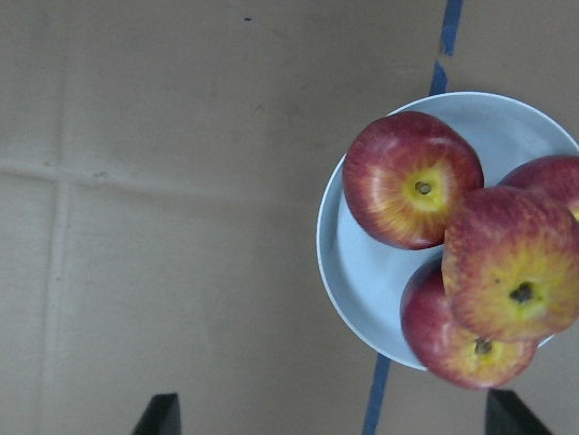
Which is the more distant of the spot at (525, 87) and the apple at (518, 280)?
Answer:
spot at (525, 87)
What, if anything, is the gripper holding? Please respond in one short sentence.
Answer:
The gripper is not holding anything.
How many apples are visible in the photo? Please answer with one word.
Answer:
Four
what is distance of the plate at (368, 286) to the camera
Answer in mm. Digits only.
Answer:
335
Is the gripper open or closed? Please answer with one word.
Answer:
Open
